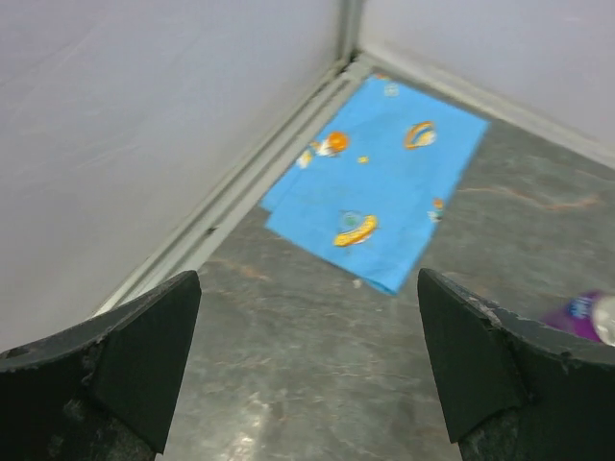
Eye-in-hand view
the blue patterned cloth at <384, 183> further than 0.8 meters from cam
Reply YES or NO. NO
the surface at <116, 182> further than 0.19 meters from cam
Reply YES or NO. YES
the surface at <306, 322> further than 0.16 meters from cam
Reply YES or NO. YES
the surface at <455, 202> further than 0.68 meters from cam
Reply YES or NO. NO
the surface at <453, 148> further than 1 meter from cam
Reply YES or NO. NO
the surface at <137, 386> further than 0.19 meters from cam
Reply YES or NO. NO
